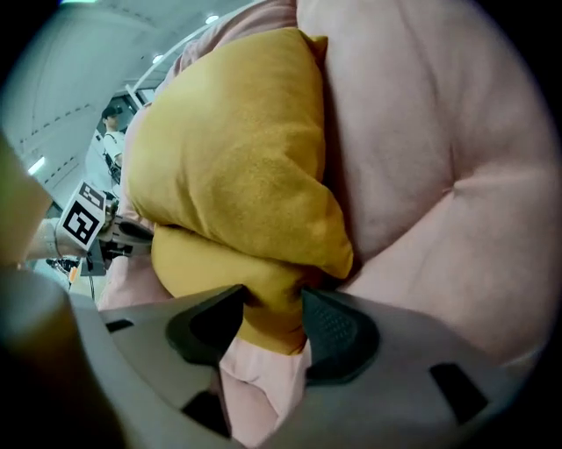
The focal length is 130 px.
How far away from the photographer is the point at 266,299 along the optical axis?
0.093m

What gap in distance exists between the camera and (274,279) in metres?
0.090

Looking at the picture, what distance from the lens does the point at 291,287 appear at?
8.8cm

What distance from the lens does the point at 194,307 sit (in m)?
0.052

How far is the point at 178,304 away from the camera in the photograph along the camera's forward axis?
51mm

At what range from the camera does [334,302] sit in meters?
0.062

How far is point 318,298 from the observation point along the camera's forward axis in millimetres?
70
